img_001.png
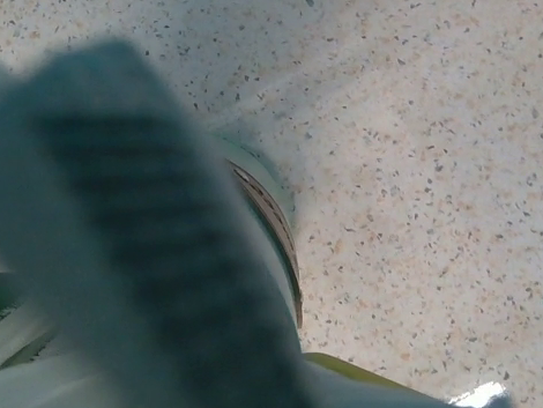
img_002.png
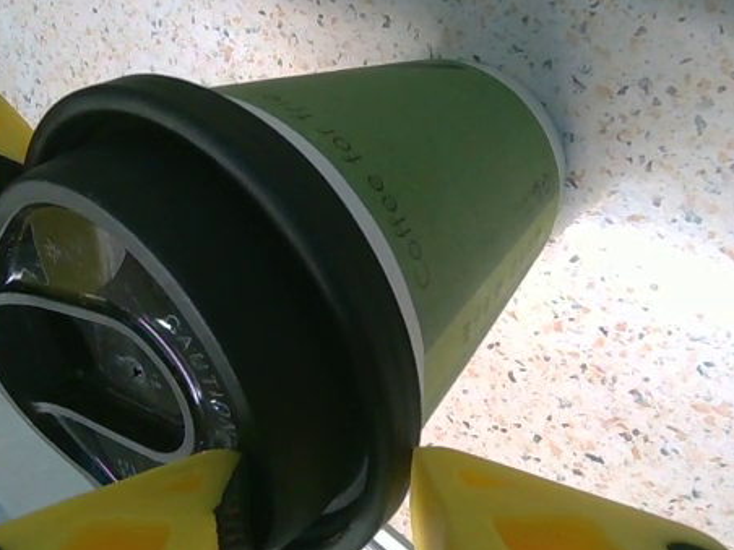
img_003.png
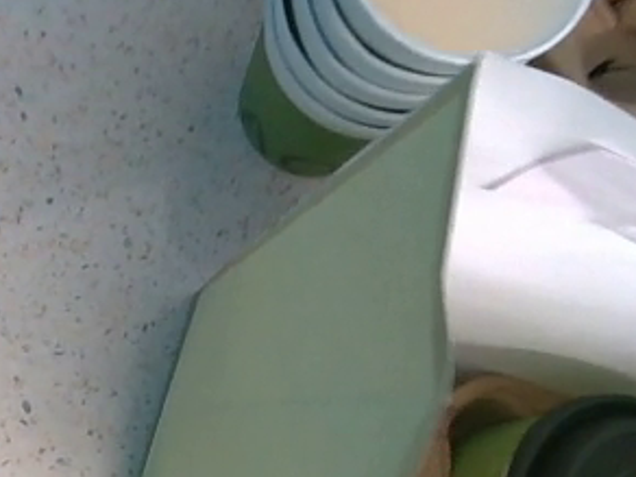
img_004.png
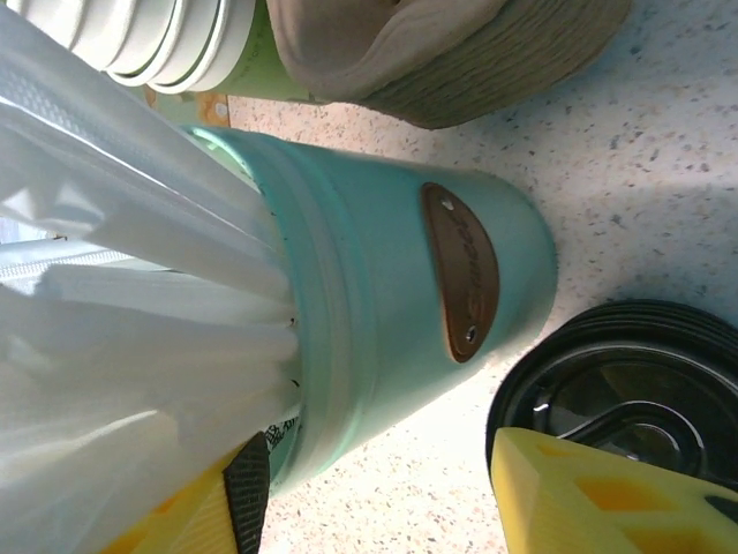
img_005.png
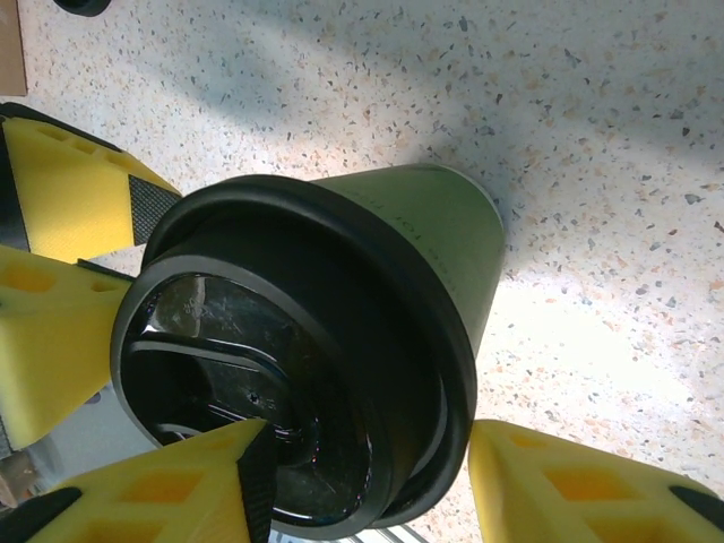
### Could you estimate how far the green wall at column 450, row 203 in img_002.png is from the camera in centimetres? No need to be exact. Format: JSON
{"value_cm": 11}

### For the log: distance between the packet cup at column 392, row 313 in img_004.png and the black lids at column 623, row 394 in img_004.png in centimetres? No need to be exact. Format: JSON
{"value_cm": 9}

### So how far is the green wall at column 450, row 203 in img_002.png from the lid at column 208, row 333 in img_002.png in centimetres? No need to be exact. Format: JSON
{"value_cm": 5}

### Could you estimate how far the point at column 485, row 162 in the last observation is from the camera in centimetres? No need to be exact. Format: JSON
{"value_cm": 17}

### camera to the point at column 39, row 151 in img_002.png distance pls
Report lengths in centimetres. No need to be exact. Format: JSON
{"value_cm": 10}

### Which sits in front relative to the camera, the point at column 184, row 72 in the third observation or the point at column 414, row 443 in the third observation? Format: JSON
{"value": "point at column 414, row 443 in the third observation"}

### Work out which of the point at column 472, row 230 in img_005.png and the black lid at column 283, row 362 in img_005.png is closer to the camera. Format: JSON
{"value": "black lid at column 283, row 362 in img_005.png"}

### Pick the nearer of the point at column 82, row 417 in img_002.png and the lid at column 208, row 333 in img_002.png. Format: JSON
{"value": "lid at column 208, row 333 in img_002.png"}

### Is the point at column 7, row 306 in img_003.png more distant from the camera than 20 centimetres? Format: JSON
{"value": true}

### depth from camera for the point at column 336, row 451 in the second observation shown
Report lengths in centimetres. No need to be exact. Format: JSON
{"value_cm": 9}

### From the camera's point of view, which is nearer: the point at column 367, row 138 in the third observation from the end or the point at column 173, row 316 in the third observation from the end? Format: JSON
{"value": "point at column 367, row 138 in the third observation from the end"}

